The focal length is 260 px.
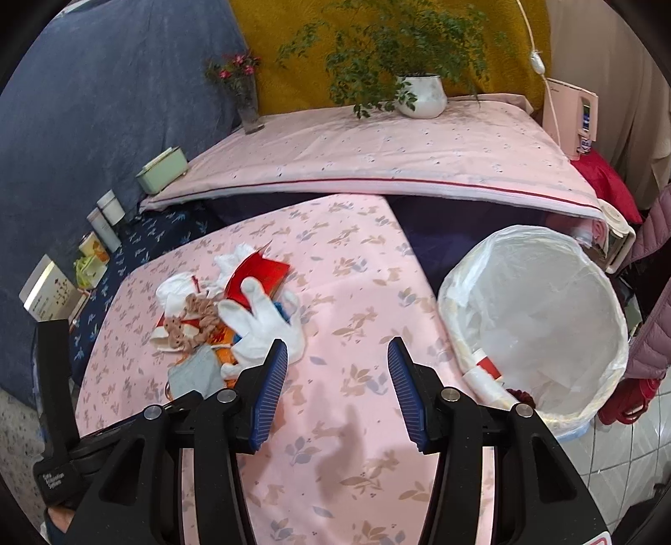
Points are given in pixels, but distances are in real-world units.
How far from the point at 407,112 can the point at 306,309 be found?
2.211ft

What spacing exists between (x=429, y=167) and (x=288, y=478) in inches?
19.12

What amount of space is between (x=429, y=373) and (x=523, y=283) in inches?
13.59

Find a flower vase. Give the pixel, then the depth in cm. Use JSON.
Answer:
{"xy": [248, 105], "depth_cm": 91.8}

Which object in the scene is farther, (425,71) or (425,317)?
(425,71)

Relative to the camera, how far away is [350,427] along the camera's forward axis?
207mm

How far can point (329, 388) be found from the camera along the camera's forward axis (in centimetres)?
23.7

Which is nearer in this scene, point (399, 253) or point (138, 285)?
point (399, 253)

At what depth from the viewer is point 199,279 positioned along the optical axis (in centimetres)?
40.1

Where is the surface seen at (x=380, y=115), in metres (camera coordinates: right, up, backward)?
(0.141, 0.540, -0.712)

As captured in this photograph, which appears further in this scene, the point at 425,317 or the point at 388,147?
the point at 388,147

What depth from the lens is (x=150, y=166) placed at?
2.231 ft

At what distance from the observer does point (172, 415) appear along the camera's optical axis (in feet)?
0.229

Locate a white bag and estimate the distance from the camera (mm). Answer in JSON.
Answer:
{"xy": [537, 319], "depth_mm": 340}

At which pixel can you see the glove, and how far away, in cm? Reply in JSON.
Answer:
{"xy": [260, 327], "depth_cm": 23.4}

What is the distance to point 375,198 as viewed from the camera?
1.460 feet

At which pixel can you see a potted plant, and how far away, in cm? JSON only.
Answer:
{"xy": [421, 96], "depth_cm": 56.4}

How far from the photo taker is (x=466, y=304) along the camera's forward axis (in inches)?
10.15

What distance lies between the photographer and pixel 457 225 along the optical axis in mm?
606

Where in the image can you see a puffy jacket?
(654, 293)

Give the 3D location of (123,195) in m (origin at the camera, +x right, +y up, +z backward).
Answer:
(-0.850, 0.345, -0.729)

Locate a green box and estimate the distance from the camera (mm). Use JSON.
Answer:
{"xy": [161, 169], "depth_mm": 717}

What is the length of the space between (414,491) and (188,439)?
0.188 metres
